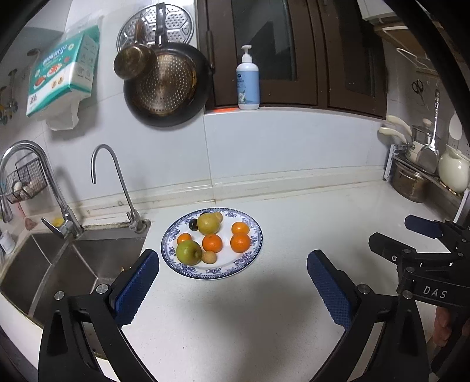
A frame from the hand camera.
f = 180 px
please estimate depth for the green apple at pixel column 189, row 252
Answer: around 30.8 centimeters
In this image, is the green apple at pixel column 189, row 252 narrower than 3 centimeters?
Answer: no
